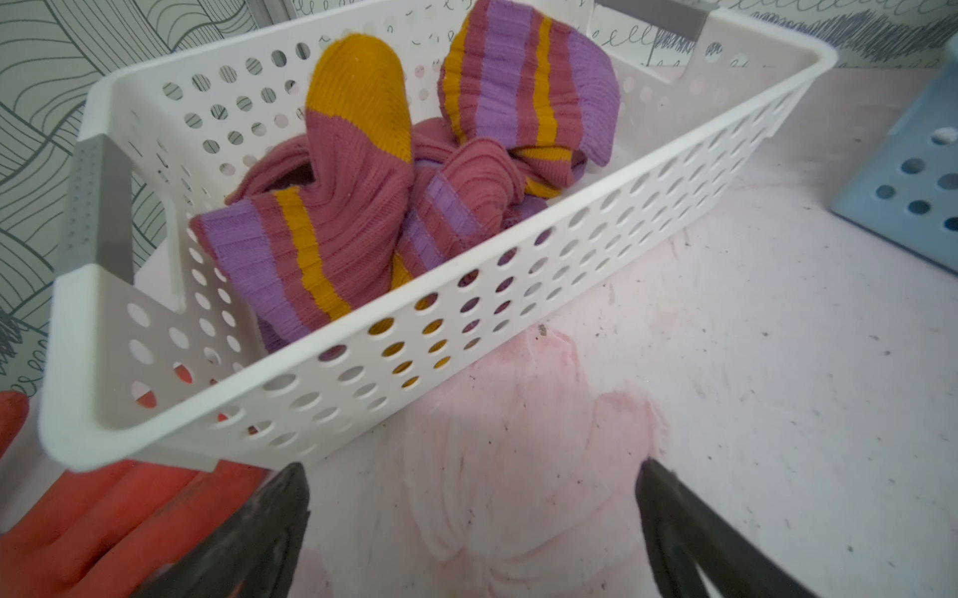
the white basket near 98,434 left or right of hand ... left
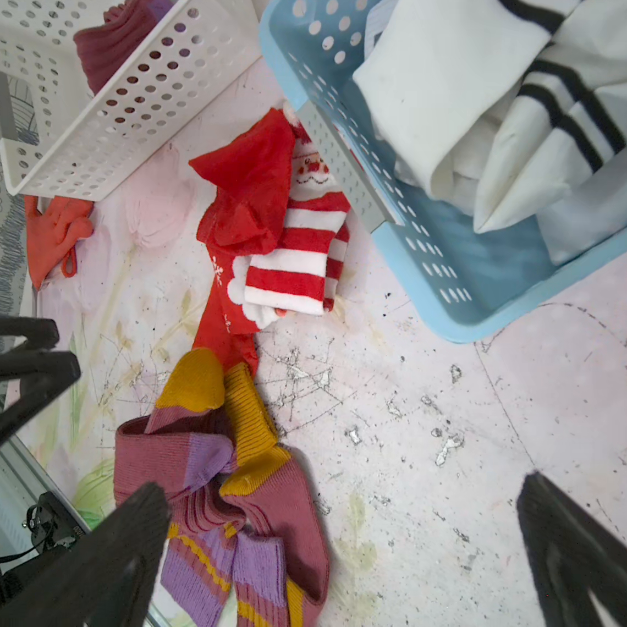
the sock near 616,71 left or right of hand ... right
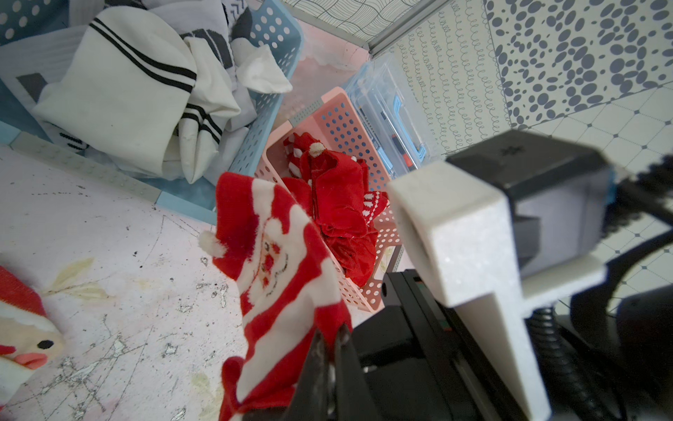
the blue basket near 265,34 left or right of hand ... left
